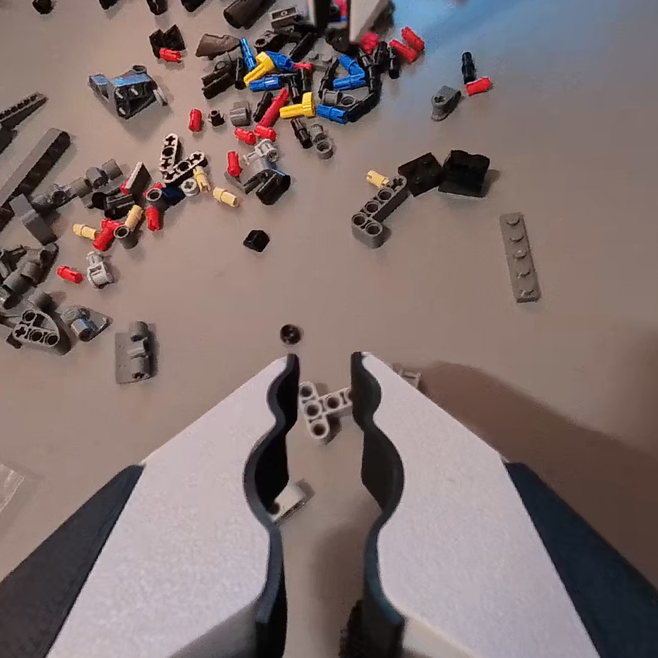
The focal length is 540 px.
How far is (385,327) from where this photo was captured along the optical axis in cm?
21.4

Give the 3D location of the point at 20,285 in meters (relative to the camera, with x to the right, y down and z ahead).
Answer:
(-0.137, -0.017, 0.245)

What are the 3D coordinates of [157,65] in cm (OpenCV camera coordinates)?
(-9.1, -13.6, 31.4)

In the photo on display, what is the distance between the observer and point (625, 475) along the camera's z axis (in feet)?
0.567

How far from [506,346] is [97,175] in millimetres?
204

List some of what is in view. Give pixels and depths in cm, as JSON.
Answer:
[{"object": "grey table", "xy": [623, 121], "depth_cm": 24.7}]

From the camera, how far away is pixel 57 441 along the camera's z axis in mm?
210

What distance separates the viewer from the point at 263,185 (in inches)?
9.92

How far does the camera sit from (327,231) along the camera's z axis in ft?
0.794

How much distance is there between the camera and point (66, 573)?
0.070m

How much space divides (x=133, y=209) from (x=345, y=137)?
10.4 cm

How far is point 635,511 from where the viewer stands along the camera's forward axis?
0.548 ft

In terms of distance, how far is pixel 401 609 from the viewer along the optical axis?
0.211 feet
